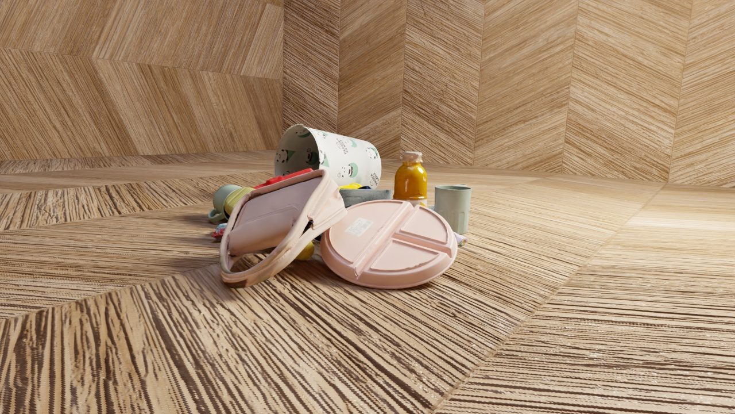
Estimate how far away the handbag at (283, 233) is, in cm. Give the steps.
Opposite edges: (221, 279), (336, 183)
Physical size ≈ 23.6 cm
Size in the image = sqrt((336 - 221)^2 + (279 - 183)^2) = 150 px
Focal length ≈ 530 px
Distance = focal length * physical size / size in the image = 530 * 23.6 / 150 = 83.4 cm
